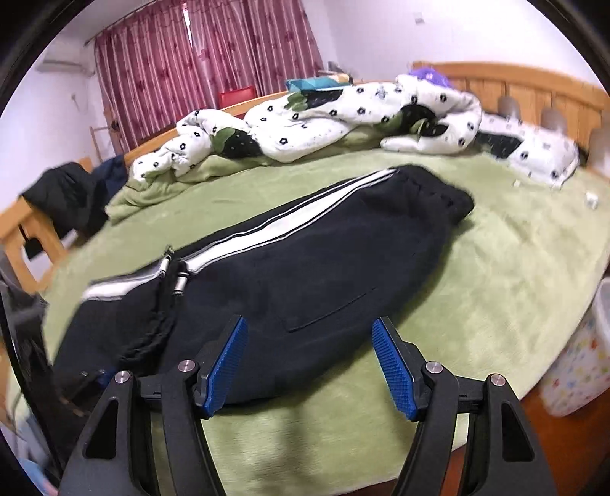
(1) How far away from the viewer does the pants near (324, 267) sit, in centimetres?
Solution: roughly 25.9 centimetres
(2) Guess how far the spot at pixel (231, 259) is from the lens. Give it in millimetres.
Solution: roughly 308 millimetres
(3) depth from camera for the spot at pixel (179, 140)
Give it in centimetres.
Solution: roughly 67.1 centimetres
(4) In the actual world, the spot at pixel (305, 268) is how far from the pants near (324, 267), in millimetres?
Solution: roughly 22 millimetres
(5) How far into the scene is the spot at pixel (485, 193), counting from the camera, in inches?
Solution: roughly 13.4 inches
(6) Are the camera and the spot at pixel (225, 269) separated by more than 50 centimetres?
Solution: no
